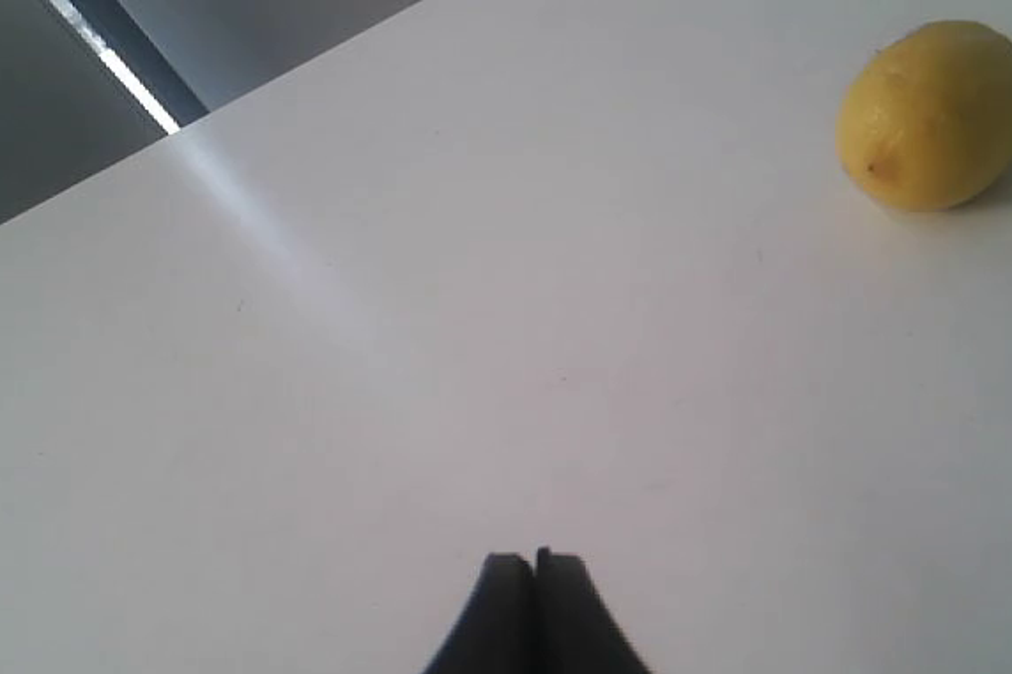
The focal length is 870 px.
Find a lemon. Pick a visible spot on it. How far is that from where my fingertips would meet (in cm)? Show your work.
Where the fingertips would meet: pixel (533, 617), depth ≈ 12.0 cm
Lemon: pixel (935, 115), depth ≈ 26.7 cm
Ahead = object depth − fingertip depth = 26.7 − 12.0 = 14.7 cm
Right of the fingertips ≈ 12.4 cm
Down from the fingertips ≈ -11.4 cm
Distance = √(ahead² + right² + down²) = √(14.7² + 12.4² + (-11.4)²) = 22.4 cm
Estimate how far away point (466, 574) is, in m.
0.29
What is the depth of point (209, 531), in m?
0.37
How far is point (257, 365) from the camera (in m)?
0.44
